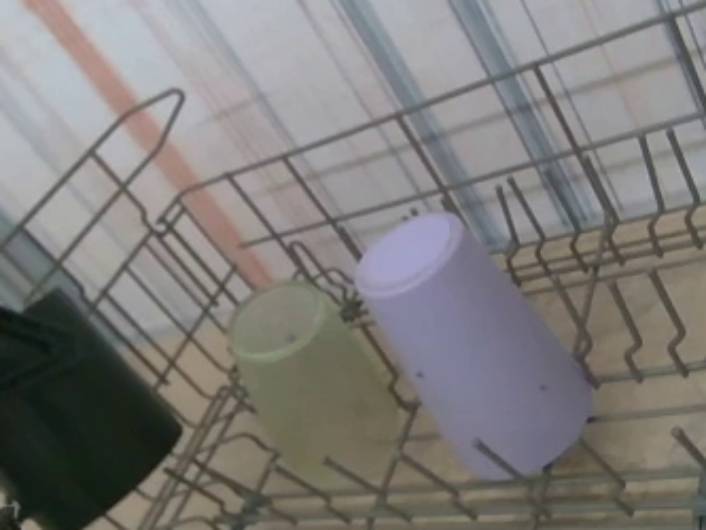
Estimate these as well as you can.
> i need the depth for the surface at [266, 308]
18.8 in
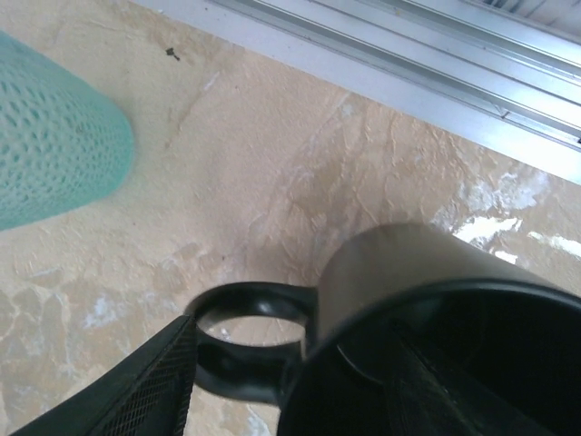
> i need the depth for the surface at [163, 156]
7.0 in
